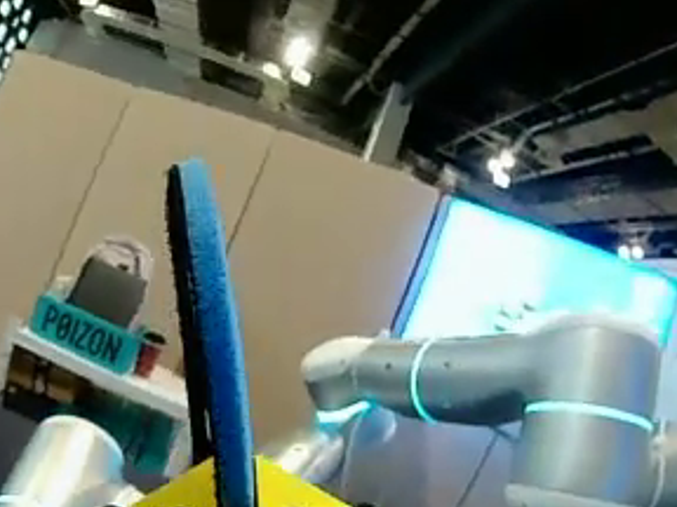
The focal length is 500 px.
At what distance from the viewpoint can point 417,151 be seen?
940.3cm

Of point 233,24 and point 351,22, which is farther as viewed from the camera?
point 233,24

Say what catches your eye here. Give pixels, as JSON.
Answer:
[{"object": "insole", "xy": [210, 332]}]

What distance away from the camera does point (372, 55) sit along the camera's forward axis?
7681 millimetres

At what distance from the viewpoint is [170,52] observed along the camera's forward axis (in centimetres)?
797.3

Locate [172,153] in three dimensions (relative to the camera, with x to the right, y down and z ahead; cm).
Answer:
(-76.2, -47.4, 220.0)

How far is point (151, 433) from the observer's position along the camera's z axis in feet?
5.540

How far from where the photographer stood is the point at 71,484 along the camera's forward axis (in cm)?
35.0

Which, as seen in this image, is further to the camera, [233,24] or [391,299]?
[233,24]

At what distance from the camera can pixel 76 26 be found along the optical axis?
24.998 ft

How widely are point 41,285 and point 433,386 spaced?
2.158m

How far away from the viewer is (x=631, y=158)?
716.9 centimetres

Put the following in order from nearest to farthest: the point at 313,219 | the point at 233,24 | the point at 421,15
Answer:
the point at 313,219, the point at 421,15, the point at 233,24

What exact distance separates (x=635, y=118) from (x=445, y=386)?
7716mm

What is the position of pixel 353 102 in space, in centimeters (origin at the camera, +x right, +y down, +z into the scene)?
(33.9, -271.9, 870.8)

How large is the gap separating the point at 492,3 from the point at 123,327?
240.43 inches

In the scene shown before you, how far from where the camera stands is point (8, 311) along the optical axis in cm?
202.1

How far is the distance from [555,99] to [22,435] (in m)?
7.750
